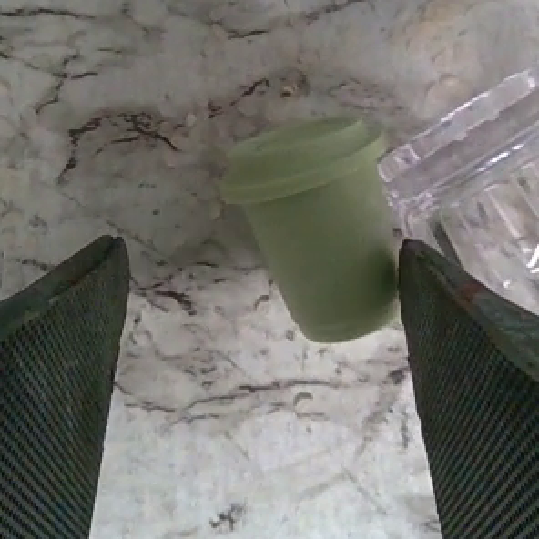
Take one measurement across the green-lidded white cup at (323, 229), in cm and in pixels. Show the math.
Actual size ≈ 2.7 cm
Edge pixels: (255, 237), (391, 223)
Size in pixels = √((391 - 255)² + (237 - 223)²) = 137 px
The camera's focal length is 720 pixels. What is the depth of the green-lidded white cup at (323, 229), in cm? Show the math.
Depth = focal length · actual size / size in pixels = 720 · 2.7 / 137 = 14.2 cm
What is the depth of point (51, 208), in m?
0.161
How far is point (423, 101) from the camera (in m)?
0.175
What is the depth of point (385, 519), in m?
0.169
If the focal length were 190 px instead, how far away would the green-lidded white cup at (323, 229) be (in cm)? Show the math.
Depth = focal length · actual size / size in pixels = 190 · 2.7 / 137 = 3.7 cm
